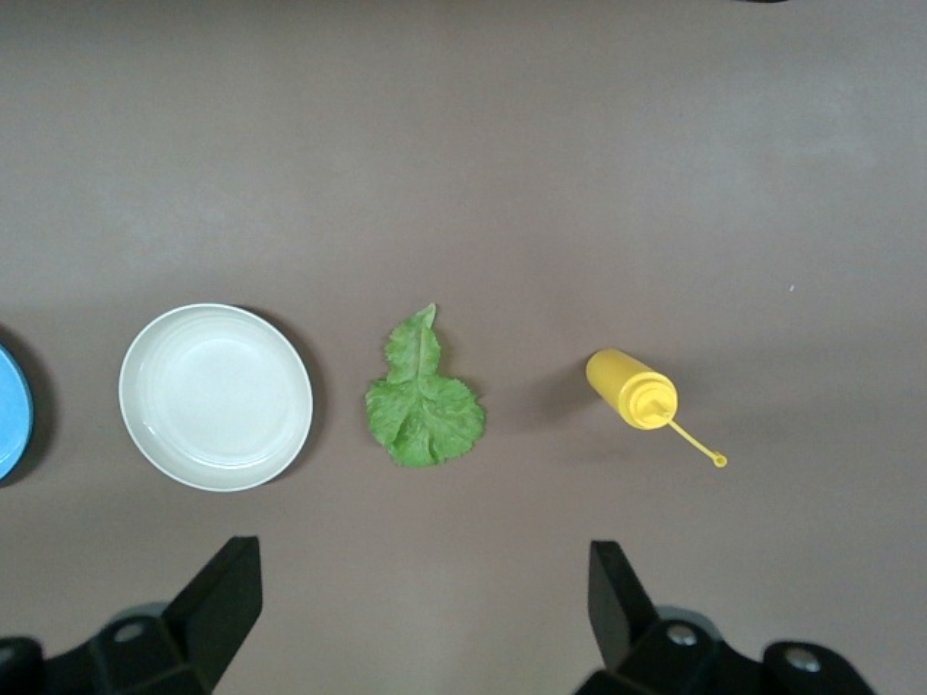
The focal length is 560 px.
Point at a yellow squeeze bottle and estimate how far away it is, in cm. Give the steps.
Position in the image: (639, 391)
Edge pixels: (642, 428), (675, 394)
Size in the image = sqrt((675 - 642)**2 + (428 - 394)**2) = 47 px
Physical size ~ 3.7 cm
Distance from the camera = focal length * physical size / size in the image = 560 * 3.7 / 47 = 44.1 cm
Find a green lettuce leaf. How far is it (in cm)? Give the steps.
Position in the image: (426, 416)
Edge pixels: (390, 341), (445, 459)
Size in the image = sqrt((445 - 390)**2 + (459 - 341)**2) = 130 px
Physical size ~ 13.7 cm
Distance from the camera = focal length * physical size / size in the image = 560 * 13.7 / 130 = 59.0 cm
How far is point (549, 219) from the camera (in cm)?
55.8
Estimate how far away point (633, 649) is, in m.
0.11
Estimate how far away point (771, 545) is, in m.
0.61
